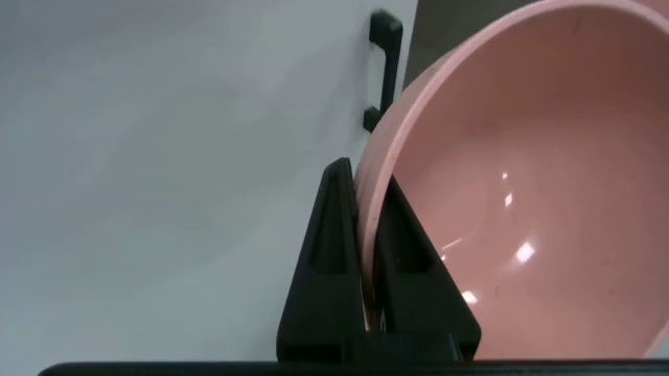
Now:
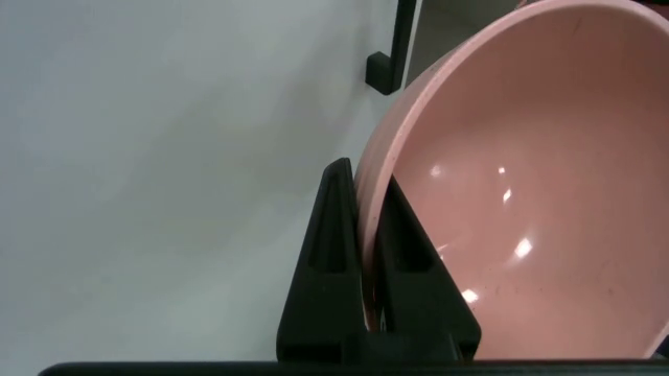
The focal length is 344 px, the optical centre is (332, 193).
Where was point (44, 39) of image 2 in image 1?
[176, 135]
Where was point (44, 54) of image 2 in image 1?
[174, 143]
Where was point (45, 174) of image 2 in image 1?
[156, 213]
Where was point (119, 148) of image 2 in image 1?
[201, 195]
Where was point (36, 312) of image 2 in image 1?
[126, 306]
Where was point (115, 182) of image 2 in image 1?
[194, 217]
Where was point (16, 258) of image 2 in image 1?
[126, 267]
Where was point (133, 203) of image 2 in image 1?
[202, 231]
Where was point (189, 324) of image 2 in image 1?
[222, 326]
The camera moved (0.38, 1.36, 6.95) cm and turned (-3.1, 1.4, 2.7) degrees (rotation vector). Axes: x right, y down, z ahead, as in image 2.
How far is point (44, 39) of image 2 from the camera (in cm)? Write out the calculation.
In image 1: (176, 135)
Lens distortion: small
Without the rotation = (176, 135) rotated by (3.1, -1.4, -2.7) degrees = (161, 123)
Shift in x = 161 - 44 = 117 px
Pixels from centre = 161 - 332 = -171 px
Depth = (focal length * move right - pixels from centre * move ahead) / shift = (344 * 0.38 - (-171) * 6.95) / 117 = (130.72 - (-1188.45)) / 117 = 1319.17 / 117 = 11.3 cm
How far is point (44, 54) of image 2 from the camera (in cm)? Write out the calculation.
In image 1: (174, 143)
Lens distortion: small
Without the rotation = (174, 143) rotated by (3.1, -1.4, -2.7) degrees = (160, 131)
Shift in x = 160 - 44 = 116 px
Pixels from centre = 160 - 332 = -172 px
Depth = (focal length * move right - pixels from centre * move ahead) / shift = (344 * 0.38 - (-172) * 6.95) / 116 = (130.72 - (-1195.4)) / 116 = 1326.12 / 116 = 11.4 cm
